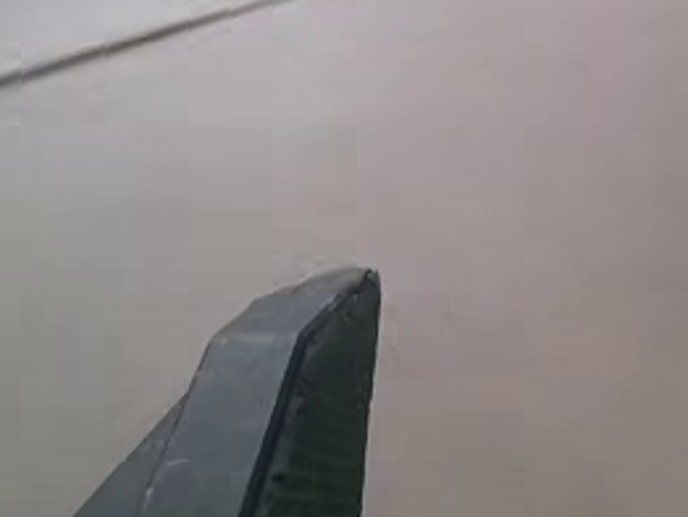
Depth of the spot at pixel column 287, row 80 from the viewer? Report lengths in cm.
25.6 cm.
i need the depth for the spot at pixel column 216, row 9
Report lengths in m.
Around 0.275 m.
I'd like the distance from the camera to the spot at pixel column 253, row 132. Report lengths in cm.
Approximately 24.0 cm.
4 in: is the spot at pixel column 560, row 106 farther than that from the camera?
Yes
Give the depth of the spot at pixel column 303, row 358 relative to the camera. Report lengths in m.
Depth: 0.078 m.
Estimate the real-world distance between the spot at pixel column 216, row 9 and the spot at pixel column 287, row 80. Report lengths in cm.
I get 3.4 cm.
